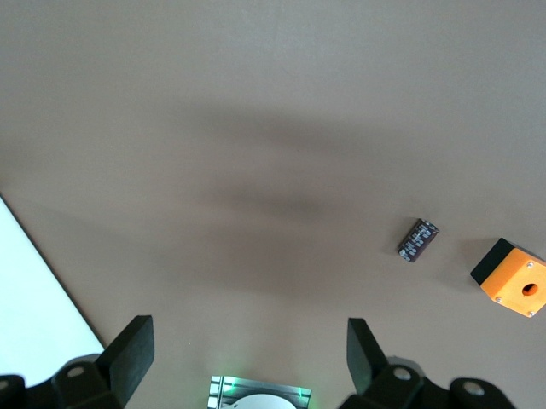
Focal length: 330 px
I'm curious how wide the small dark cylinder is. Answer in cm. Reply in plain English.
Answer:
Roughly 3.2 centimetres.
How long is the small dark cylinder, measured along its longest visible side in cm? Reply in plain English.
Answer:
I'd say 6.3 centimetres.
What is the distance between the camera and the orange box in cm? Reply in plain English.
Answer:
45.2 centimetres.
Find the distance between the small dark cylinder at column 419, row 239 and the orange box at column 512, row 279. Answer in cm. Reply in plain English.
Answer:
Best guess: 13.3 centimetres.
